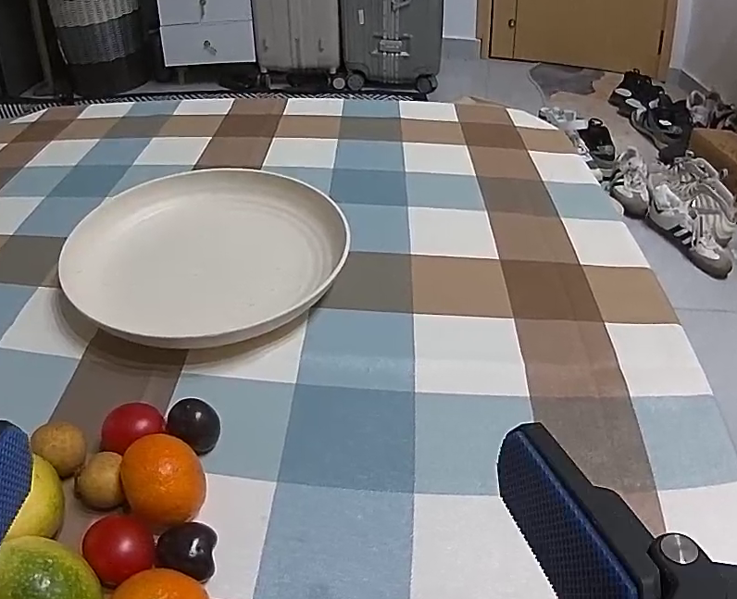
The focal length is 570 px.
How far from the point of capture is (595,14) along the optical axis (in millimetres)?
2110

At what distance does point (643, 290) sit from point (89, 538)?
0.381 meters

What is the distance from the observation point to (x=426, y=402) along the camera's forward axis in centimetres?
30.3

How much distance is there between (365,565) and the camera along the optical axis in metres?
0.229

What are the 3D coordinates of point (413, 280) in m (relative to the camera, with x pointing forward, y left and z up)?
(0.384, -0.031, 0.013)

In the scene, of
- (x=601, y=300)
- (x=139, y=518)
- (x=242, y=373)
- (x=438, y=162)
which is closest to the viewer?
(x=139, y=518)

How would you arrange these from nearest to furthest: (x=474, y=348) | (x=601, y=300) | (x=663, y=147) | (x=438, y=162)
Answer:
1. (x=474, y=348)
2. (x=601, y=300)
3. (x=438, y=162)
4. (x=663, y=147)

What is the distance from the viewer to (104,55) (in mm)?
1777

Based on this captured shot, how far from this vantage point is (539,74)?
6.998 feet

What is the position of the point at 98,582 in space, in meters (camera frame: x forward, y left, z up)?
(0.189, 0.102, -0.116)

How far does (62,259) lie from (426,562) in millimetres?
292

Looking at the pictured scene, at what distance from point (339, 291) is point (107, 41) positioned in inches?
74.60

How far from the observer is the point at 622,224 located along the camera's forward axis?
45.4 cm

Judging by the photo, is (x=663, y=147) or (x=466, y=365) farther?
(x=663, y=147)

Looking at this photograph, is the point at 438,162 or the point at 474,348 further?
the point at 438,162

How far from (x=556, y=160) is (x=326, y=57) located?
149.6 cm

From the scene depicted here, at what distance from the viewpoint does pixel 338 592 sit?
0.218 m

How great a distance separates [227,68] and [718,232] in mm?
1677

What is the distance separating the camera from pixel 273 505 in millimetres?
249

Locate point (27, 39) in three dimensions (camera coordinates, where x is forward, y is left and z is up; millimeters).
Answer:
(1832, 1354, 1069)

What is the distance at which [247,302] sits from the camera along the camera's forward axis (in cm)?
35.4

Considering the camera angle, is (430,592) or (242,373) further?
(242,373)

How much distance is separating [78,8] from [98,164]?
1.614 m
